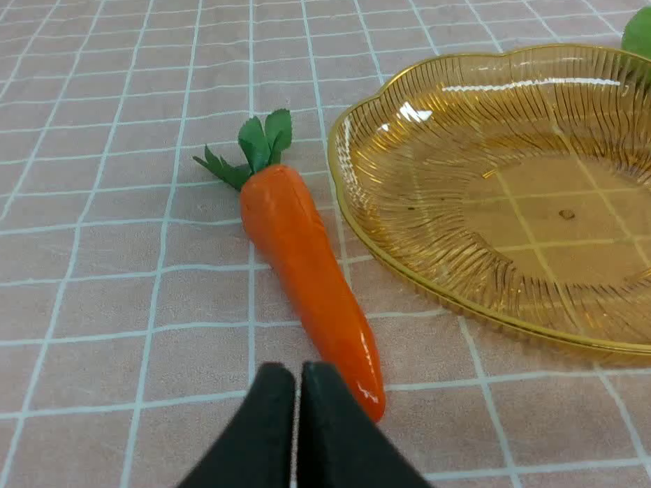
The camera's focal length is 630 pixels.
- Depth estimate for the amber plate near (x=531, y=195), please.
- 0.339 metres
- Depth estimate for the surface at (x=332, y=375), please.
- 0.108 metres
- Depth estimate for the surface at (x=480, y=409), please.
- 0.245 metres
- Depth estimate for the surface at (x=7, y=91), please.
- 0.449 metres
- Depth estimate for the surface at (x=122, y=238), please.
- 0.323 metres
